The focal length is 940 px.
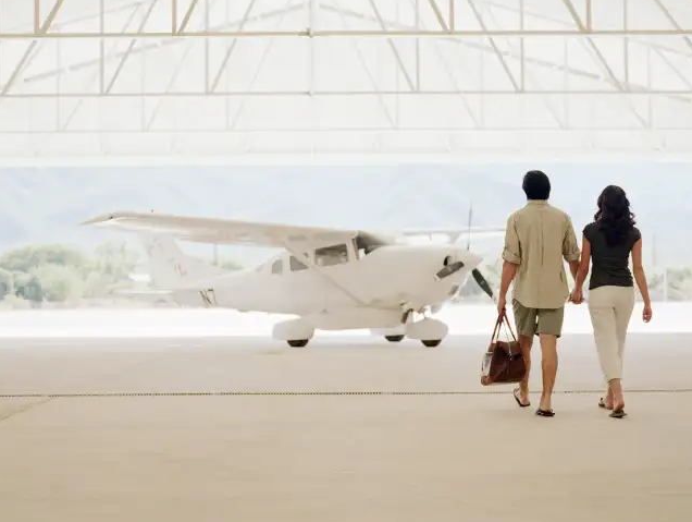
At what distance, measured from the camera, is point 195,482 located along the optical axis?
12.6 ft

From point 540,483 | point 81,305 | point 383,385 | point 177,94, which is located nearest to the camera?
point 540,483

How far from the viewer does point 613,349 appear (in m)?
6.00

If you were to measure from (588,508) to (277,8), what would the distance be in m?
21.6

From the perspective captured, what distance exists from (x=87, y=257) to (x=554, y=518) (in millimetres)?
58851

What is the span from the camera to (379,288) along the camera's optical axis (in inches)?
608

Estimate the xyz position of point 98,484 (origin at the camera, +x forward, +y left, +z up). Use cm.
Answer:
(377, 99, -89)

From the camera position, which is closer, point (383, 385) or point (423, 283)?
point (383, 385)

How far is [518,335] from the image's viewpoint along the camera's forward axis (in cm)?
628

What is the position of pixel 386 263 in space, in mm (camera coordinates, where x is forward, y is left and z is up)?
(15377, -661, -34)

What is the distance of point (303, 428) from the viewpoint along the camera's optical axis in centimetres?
544

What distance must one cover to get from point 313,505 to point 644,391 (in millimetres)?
4887

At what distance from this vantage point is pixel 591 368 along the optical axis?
32.9 feet

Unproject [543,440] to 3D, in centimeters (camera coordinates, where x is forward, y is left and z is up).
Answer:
(490, -101, -92)

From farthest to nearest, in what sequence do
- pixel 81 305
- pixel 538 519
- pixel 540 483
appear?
1. pixel 81 305
2. pixel 540 483
3. pixel 538 519

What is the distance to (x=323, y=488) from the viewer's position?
145 inches

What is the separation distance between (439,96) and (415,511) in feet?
78.2

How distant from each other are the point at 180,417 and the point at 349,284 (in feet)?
32.1

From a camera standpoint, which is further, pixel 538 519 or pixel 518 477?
pixel 518 477

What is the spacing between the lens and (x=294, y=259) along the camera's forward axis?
1670cm

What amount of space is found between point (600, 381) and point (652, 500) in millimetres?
5140

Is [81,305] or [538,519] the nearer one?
[538,519]

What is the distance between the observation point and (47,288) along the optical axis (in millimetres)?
54951
